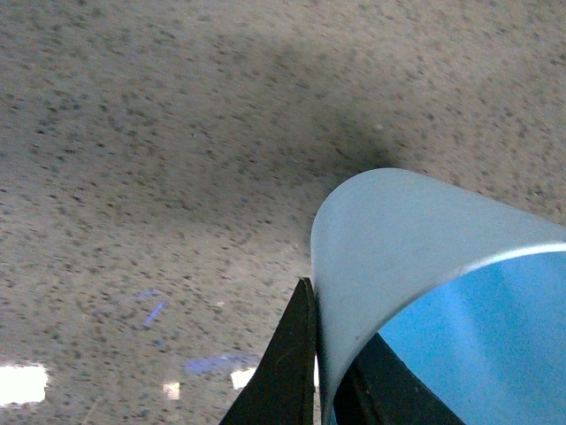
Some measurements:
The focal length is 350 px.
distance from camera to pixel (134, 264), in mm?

145mm

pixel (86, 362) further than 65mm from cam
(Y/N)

Y

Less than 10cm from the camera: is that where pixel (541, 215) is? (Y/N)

N

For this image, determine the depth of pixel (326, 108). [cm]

15.1cm

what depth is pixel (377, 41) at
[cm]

15.2cm

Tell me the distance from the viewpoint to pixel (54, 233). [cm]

14.0cm

